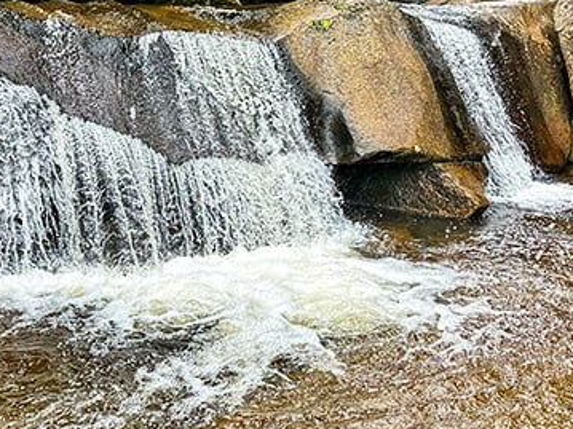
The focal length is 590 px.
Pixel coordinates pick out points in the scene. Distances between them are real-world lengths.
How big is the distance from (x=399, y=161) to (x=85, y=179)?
377cm

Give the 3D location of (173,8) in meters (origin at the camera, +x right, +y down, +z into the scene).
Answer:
(-1.64, -2.97, 8.41)

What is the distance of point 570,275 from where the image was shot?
18.2 ft

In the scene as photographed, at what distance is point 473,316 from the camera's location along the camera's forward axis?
4.69 m

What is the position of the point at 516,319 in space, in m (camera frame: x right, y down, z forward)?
(1.78, 0.82, 4.62)

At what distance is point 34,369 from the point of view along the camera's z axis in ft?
12.7

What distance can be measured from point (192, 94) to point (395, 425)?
4.76 m

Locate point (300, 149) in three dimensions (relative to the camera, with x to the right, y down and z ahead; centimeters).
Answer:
(17, -81, 730)

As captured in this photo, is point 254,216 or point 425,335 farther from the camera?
point 254,216

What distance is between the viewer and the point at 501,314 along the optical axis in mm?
4710

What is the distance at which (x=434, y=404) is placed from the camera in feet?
11.3

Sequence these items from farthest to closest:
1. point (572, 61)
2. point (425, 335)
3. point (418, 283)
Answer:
1. point (572, 61)
2. point (418, 283)
3. point (425, 335)

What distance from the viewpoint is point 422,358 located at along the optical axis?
159 inches

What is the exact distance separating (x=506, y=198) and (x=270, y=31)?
4.00 m

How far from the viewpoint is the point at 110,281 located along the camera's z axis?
552cm

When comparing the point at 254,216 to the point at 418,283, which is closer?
the point at 418,283

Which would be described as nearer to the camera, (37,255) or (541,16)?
(37,255)

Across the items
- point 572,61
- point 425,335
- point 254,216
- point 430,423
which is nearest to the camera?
point 430,423

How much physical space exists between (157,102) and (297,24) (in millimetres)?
2304

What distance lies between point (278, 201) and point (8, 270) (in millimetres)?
2946

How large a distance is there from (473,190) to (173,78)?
13.1 feet

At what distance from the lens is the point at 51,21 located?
6539mm

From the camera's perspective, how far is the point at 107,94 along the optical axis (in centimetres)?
650
